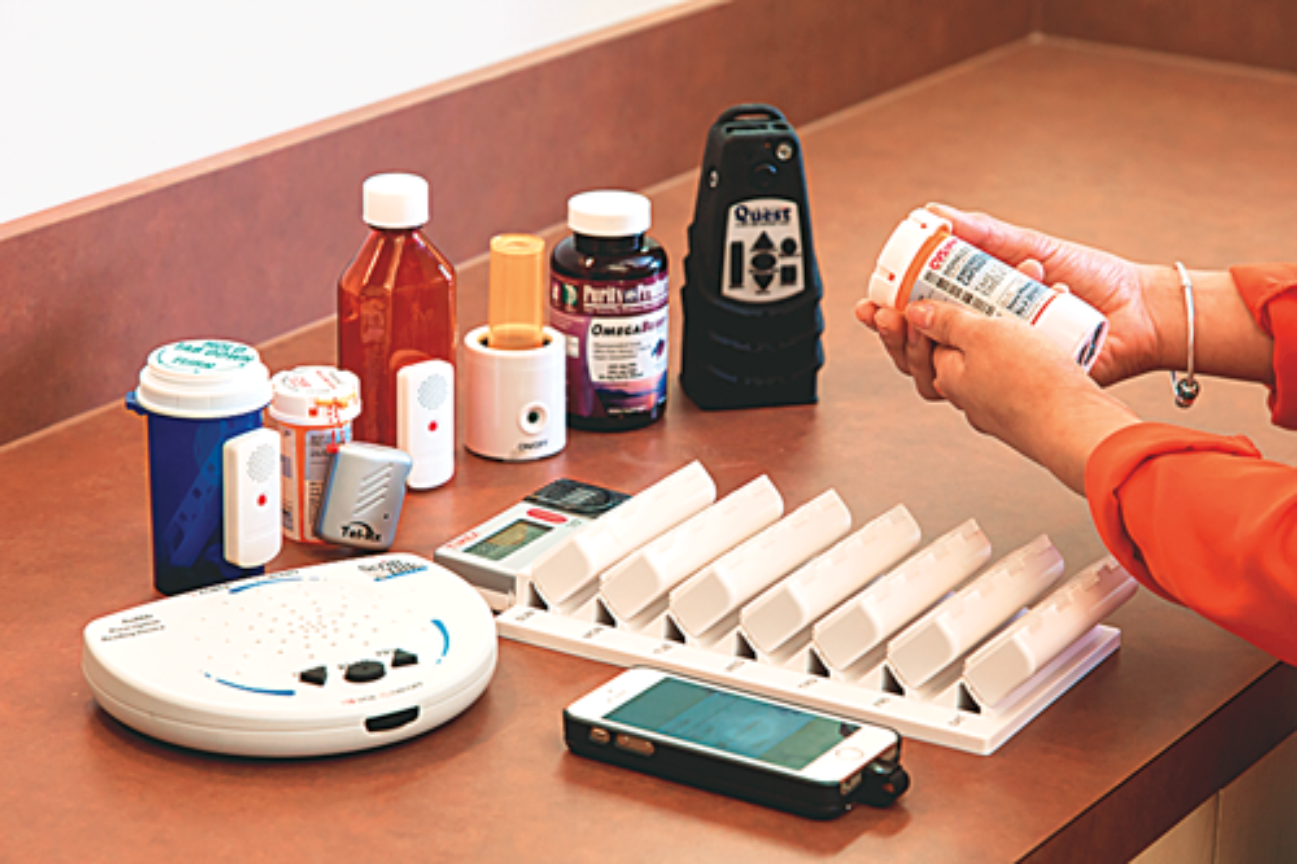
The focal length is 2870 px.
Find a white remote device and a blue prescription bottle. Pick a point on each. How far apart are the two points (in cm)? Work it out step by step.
White remote device: at (299, 660), depth: about 99.5 cm
Blue prescription bottle: at (195, 452), depth: about 106.8 cm
Gap in the image plane: about 8.6 cm
Depth gap = 106.8 - 99.5 = 7.3 cm
Distance = sqrt(gap in the image plane^2 + depth gap^2) = sqrt(8.6^2 + 7.3^2) = 11.3 cm
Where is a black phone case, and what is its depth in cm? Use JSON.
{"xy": [717, 774], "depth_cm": 96.4}
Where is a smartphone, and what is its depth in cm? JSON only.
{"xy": [737, 743], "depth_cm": 96.9}
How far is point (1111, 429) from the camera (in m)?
1.04
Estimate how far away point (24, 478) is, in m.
1.20
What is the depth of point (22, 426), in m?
1.24
